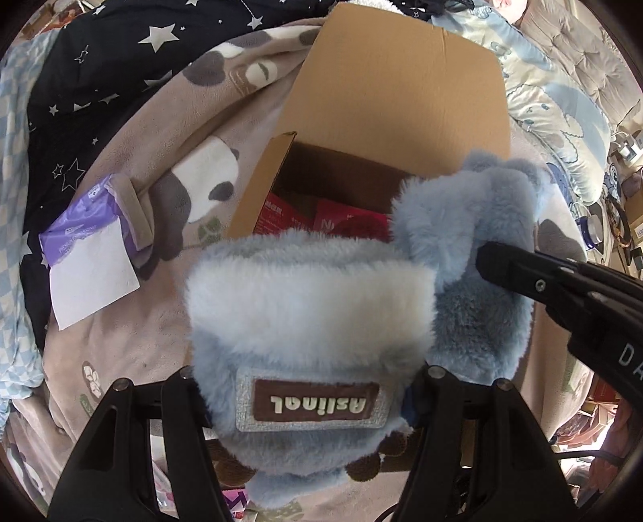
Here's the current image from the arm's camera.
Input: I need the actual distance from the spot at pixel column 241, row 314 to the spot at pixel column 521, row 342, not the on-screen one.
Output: 12.7 centimetres
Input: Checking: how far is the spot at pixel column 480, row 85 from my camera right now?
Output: 17.9 centimetres
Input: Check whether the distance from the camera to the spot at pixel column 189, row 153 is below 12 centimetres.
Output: No
